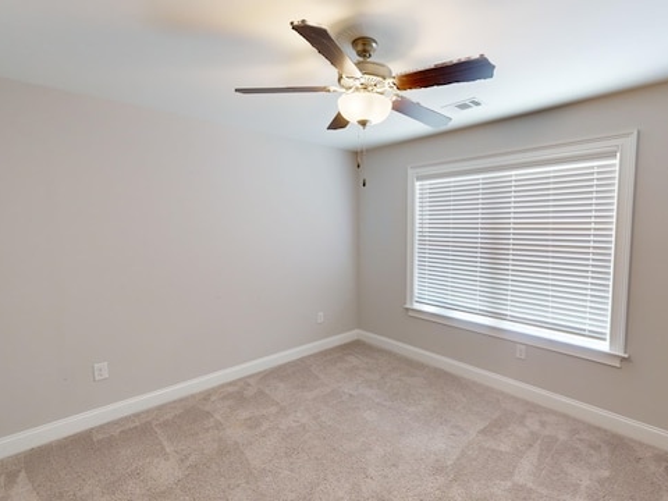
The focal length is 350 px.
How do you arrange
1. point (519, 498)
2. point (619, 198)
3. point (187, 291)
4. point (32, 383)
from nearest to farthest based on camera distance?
point (519, 498) < point (619, 198) < point (32, 383) < point (187, 291)

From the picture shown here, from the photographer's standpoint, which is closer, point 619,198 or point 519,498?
point 519,498

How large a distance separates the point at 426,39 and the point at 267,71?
0.91 m

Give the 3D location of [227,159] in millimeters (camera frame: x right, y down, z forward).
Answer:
(-903, -800, 3184)

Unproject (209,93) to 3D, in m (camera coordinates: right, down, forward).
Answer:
(-0.81, -1.04, 2.44)

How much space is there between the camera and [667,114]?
1.87 m

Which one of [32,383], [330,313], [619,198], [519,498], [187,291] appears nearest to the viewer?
[519,498]

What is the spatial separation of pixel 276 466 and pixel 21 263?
2030 millimetres

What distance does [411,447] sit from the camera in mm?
2193

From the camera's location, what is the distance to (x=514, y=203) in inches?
107

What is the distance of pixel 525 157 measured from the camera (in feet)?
8.45

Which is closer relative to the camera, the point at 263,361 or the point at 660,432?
the point at 660,432

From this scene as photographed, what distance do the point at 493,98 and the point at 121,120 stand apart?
2.64m

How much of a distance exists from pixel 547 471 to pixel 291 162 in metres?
3.21

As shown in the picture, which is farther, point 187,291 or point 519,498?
point 187,291

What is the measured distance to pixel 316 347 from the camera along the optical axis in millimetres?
3869

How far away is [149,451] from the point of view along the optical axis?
2.35m

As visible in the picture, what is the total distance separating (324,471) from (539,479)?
48.2 inches

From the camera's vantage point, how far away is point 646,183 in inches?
77.7

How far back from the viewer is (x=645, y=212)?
1986 mm

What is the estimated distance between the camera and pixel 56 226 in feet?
8.31

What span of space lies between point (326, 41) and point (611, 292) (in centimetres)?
237

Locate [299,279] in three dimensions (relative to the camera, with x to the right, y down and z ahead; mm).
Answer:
(-330, 300, 3731)
